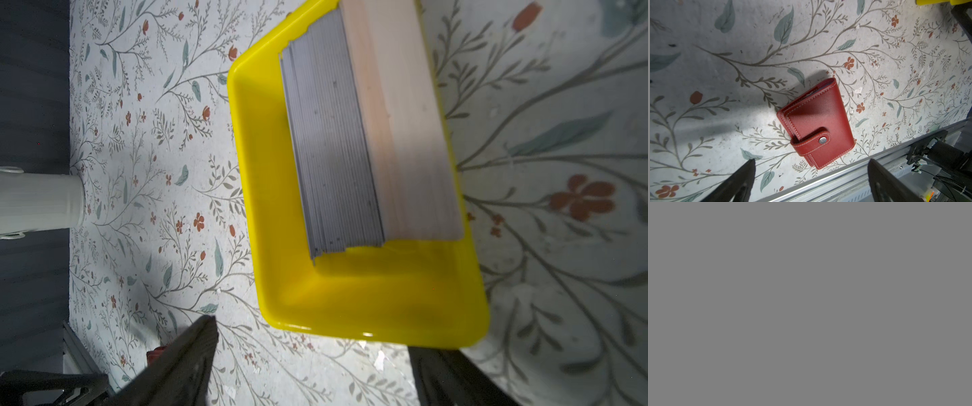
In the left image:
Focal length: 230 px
Question: Estimate the left/right move needed to align the gripper with the pale wooden block at pixel [395, 123].
Options: 0.026 m to the right | 0.026 m to the left
Answer: 0.026 m to the right

Question: How far does the hand need to go straight ahead to be even with the pale wooden block at pixel [395, 123] in m?
Answer: 0.015 m

Question: Q: in the tool frame, how should the end effector translate to align with the cards at pixel [332, 140]?
Options: 0.006 m to the right, 0.068 m up | 0.006 m to the right, 0.068 m down
Answer: 0.006 m to the right, 0.068 m up

Question: Give the along-axis distance from the fingertip plane to the cards at pixel [332, 140].
Options: 0.025 m | 0.093 m | 0.048 m | 0.013 m
Answer: 0.025 m

